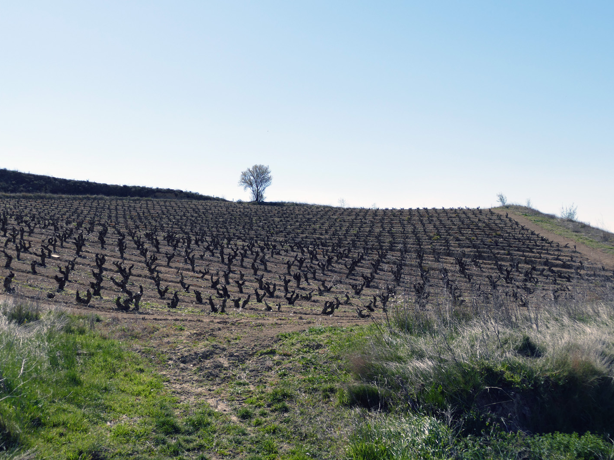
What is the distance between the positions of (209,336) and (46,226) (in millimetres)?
27035

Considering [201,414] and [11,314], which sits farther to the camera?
[11,314]

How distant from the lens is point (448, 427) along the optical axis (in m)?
5.16

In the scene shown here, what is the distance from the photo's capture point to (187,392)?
6475 mm

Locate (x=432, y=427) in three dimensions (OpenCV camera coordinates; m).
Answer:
(1.56, 2.45, 5.04)

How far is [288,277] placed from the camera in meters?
20.9

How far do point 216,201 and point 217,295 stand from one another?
4705 cm

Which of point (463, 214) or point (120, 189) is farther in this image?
point (120, 189)

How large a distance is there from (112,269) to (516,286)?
18.6m

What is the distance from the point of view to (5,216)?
31.3 m

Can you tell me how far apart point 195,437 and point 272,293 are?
10.7m

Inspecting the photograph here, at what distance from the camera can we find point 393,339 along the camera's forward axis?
7.51m

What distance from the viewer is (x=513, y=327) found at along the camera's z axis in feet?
25.4

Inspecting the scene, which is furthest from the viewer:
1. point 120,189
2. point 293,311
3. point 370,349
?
point 120,189

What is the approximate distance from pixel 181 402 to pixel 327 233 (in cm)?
3185

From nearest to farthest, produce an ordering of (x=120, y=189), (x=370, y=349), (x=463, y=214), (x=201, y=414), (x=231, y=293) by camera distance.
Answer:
(x=201, y=414)
(x=370, y=349)
(x=231, y=293)
(x=463, y=214)
(x=120, y=189)

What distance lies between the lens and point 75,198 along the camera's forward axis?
52.3 meters

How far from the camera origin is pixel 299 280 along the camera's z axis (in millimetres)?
18777

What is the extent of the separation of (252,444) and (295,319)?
20.5 ft

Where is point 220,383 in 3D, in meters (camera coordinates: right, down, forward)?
(-1.48, 2.63, 6.88)

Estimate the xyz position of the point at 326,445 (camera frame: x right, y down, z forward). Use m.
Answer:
(0.26, 2.80, 5.26)

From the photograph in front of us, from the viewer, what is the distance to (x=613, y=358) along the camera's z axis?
637cm

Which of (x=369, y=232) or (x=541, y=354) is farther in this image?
(x=369, y=232)
